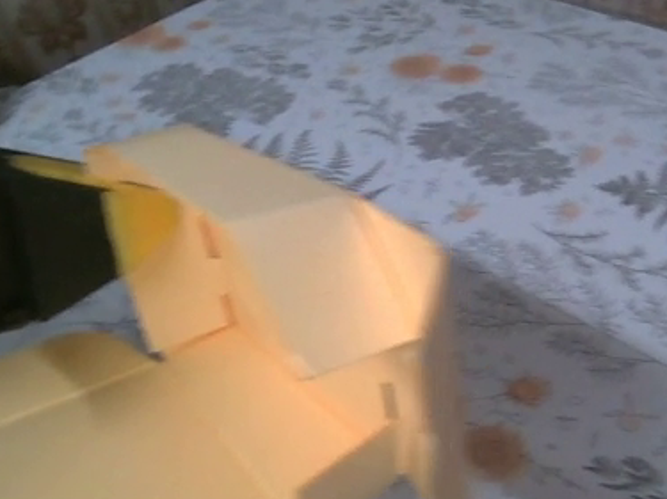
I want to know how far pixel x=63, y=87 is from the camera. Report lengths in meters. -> roughly 0.641 m
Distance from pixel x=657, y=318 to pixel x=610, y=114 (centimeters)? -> roughly 18.8 cm
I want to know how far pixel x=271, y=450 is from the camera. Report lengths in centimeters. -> roughly 24.8 cm
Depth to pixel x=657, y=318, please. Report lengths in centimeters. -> roughly 33.7 cm
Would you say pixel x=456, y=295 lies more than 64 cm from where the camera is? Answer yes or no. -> no
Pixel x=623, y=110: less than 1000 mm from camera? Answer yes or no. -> yes
